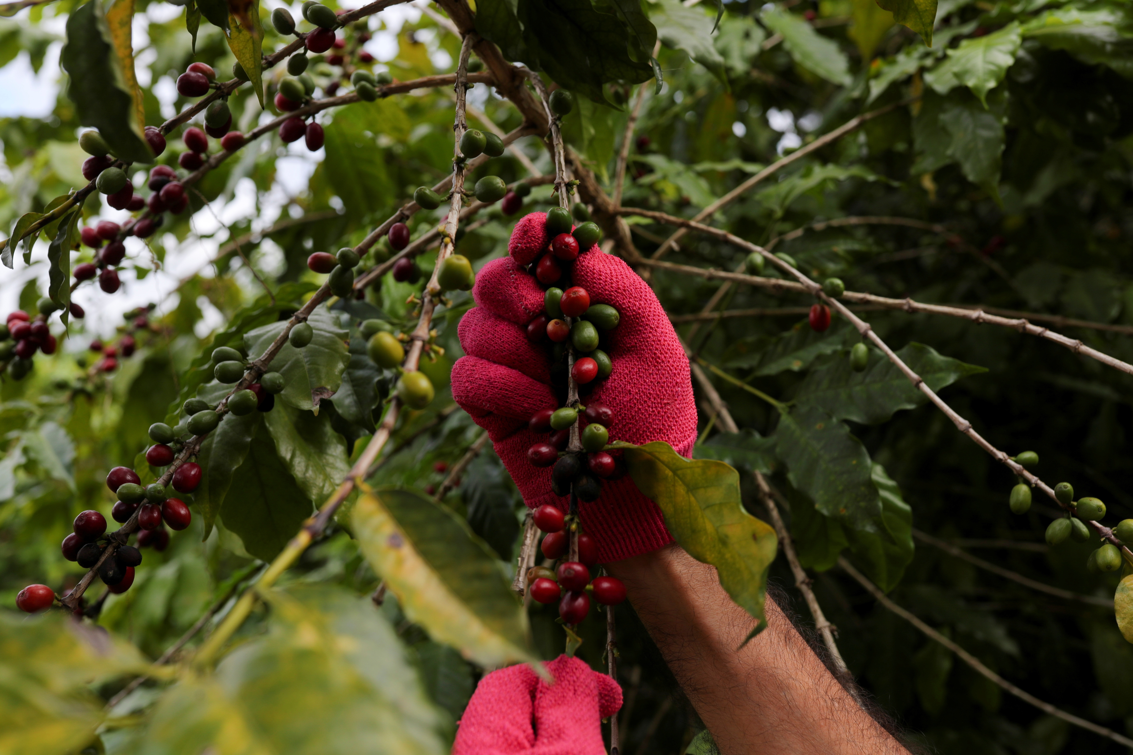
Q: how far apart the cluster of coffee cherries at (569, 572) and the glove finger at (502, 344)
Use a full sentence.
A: The distance from the cluster of coffee cherries at (569, 572) to the glove finger at (502, 344) is 3.7 in.
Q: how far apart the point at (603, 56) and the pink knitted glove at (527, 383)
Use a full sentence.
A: The distance from the point at (603, 56) to the pink knitted glove at (527, 383) is 5.1 in.
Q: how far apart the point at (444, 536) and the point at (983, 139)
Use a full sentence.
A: The distance from the point at (444, 536) to the point at (983, 139) is 15.1 in.
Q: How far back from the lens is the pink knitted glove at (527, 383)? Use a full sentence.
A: Along the camera's viewing axis, the pink knitted glove at (527, 383) is 11.5 in out.
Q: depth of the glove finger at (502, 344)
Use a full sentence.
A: Measured from the camera, the glove finger at (502, 344) is 11.7 in away.
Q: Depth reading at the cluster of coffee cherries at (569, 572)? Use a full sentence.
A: The depth of the cluster of coffee cherries at (569, 572) is 9.5 in.
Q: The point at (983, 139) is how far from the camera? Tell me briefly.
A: The point at (983, 139) sits 16.6 in from the camera.
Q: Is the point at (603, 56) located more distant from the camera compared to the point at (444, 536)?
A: Yes.
